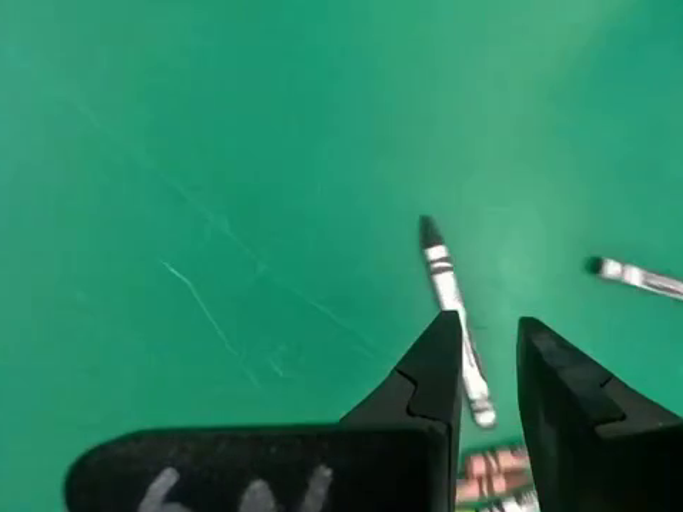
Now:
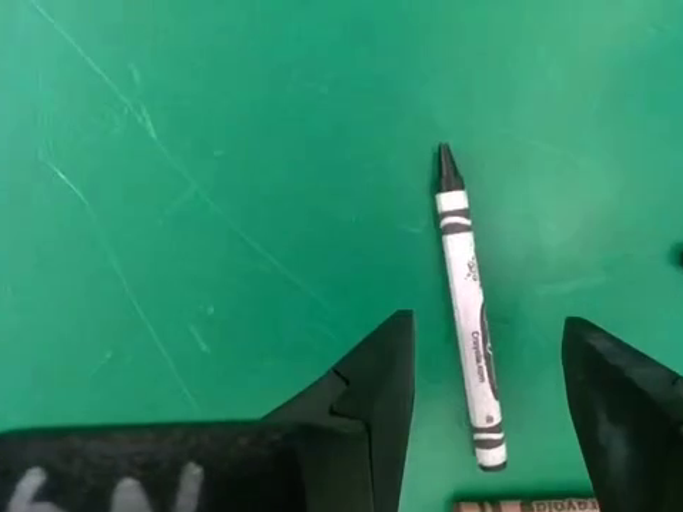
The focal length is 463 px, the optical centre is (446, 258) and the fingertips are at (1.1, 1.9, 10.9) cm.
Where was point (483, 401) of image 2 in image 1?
[475, 381]
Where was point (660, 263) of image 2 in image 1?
[577, 272]
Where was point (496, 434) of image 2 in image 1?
[488, 404]
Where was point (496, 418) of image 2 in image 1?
[486, 393]
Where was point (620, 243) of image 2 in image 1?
[549, 262]
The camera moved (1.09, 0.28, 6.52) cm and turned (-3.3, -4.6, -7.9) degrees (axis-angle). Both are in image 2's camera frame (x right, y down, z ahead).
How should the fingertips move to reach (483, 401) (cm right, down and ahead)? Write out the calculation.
Same point in image 1: (475, 381)
Lens distortion: small
Without the rotation = (475, 381) rotated by (3.3, 4.6, 7.9) degrees = (497, 359)
Shift in y = 359 - 401 = -42 px
Pixels from centre = 359 - 258 = 101 px
Depth = (focal length * move down - pixels from centre * move ahead) / shift = (463 * 0.28 - 101 * 6.52) / (-42) = (129.64 - 658.52) / (-42) = -528.88 / (-42) = 12.6 cm
Right of the camera = (x - centre x) * depth / focal length = (483 - 446) * 12.6 / 463 = 1.0 cm
Down from the camera = (y - centre y) * depth / focal length = (401 - 258) * 12.6 / 463 = 3.9 cm
Offset = (right, down, depth) - fingertips = (1.0, 3.9, 12.6) - (1.1, 1.9, 10.9) = (-0.1, 2.0, 1.7) cm
Between the fingers? no
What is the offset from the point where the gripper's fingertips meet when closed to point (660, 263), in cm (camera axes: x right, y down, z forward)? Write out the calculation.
Same point in image 1: (577, 272)
Lens distortion: small
Without the rotation = (577, 272) rotated by (3.3, 4.6, 7.9) degrees = (616, 266)
Shift in x = 616 - 660 = -44 px
Pixels from centre = 616 - 446 = 170 px
Depth = (focal length * move right - pixels from centre * move ahead) / shift = (463 * 1.09 - 170 * 6.52) / (-44) = (504.67 - 1108.4) / (-44) = -603.73 / (-44) = 13.7 cm
Right of the camera = (x - centre x) * depth / focal length = (660 - 446) * 13.7 / 463 = 6.3 cm
Down from the camera = (y - centre y) * depth / focal length = (263 - 258) * 13.7 / 463 = 0.1 cm
Offset = (right, down, depth) - fingertips = (6.3, 0.1, 13.7) - (1.1, 1.9, 10.9) = (5.2, -1.8, 2.8) cm
Between the fingers? no
